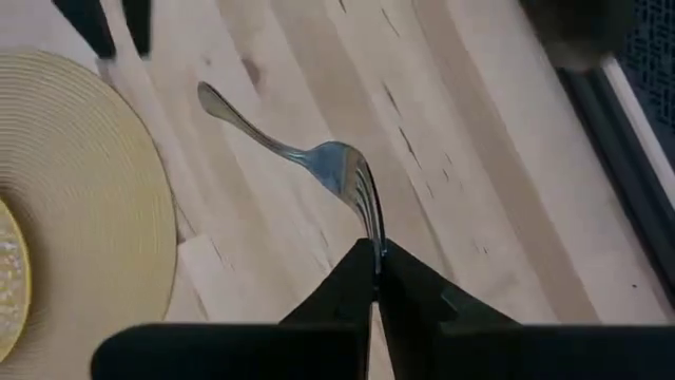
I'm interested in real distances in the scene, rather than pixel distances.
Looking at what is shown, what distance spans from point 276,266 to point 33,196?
25.8cm

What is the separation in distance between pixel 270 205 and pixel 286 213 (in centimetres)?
1.6

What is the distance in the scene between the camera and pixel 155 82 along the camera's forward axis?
31.7 cm

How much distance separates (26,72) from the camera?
0.334 metres

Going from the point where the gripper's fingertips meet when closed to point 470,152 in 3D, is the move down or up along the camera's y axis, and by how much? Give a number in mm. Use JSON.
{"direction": "up", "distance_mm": 52}

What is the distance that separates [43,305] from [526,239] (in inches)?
18.05

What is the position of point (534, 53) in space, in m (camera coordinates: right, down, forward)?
(0.157, -0.113, 0.273)

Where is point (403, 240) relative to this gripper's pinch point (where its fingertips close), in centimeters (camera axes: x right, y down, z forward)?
(4.3, 2.1, 18.3)

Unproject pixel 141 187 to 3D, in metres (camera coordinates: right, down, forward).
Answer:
(-0.187, -0.006, 0.320)

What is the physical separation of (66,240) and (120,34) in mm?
206

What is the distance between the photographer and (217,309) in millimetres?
315

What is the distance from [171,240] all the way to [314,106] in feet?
0.598

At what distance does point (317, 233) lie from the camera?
30.1 cm

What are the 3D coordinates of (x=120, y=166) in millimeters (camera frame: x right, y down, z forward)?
(-209, -26, 323)

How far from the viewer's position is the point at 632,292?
0.270 meters

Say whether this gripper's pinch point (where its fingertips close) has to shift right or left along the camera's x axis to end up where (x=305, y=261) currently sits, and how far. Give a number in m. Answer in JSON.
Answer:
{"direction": "left", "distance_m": 0.042}

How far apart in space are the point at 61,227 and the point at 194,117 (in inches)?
6.90

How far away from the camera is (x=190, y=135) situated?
31.4 cm

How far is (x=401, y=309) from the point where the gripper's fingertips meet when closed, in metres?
0.035

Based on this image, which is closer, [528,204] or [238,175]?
[528,204]

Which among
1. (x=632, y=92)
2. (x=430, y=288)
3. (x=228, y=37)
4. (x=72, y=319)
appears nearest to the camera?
(x=430, y=288)

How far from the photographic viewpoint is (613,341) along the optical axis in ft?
0.112

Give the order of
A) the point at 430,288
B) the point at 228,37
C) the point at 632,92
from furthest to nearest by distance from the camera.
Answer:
1. the point at 228,37
2. the point at 632,92
3. the point at 430,288

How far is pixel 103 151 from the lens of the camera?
1.065 ft

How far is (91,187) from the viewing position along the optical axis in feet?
1.074

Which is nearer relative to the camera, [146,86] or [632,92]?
[632,92]

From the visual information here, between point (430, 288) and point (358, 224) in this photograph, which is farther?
point (358, 224)
